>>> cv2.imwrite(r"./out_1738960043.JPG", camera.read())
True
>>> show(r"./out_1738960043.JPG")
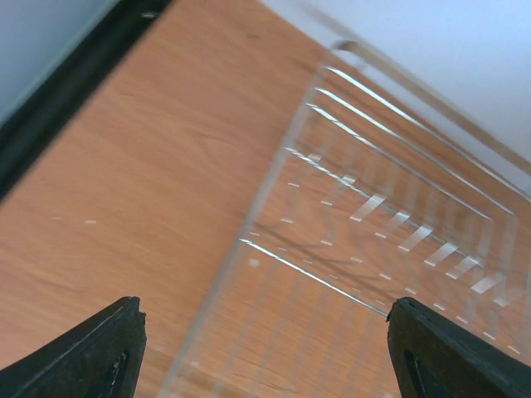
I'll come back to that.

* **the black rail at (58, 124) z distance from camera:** 31.3cm
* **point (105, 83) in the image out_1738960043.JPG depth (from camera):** 32.8cm
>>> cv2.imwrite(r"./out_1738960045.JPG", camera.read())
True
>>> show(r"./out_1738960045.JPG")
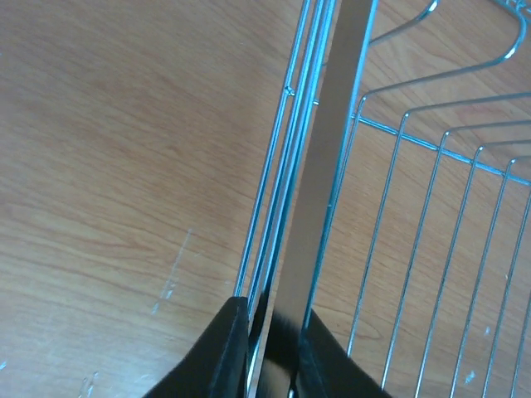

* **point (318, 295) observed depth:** 19.7cm
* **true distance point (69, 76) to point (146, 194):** 6.3cm
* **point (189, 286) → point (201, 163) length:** 6.4cm
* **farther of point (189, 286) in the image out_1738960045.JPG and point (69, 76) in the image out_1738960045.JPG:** point (189, 286) in the image out_1738960045.JPG
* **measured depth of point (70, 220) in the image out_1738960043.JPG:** 29.2cm
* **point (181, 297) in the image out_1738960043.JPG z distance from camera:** 30.6cm
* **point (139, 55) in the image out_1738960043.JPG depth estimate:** 34.5cm
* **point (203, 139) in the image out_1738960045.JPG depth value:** 16.8cm
